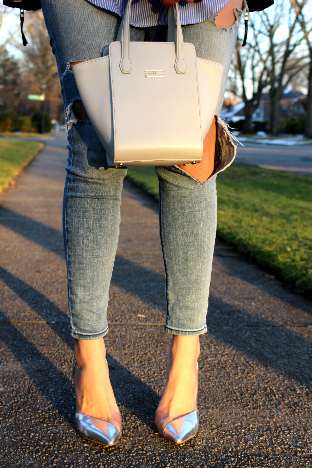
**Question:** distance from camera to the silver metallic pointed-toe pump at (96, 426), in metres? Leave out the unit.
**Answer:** 1.317

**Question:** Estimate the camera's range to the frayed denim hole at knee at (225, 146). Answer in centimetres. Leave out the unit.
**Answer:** 138.3

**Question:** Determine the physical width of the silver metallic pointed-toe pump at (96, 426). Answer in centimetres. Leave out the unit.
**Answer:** 8.1

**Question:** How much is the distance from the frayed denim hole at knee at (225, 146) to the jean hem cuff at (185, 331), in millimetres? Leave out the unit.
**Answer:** 433

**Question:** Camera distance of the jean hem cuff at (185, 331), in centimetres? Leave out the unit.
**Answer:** 138.1

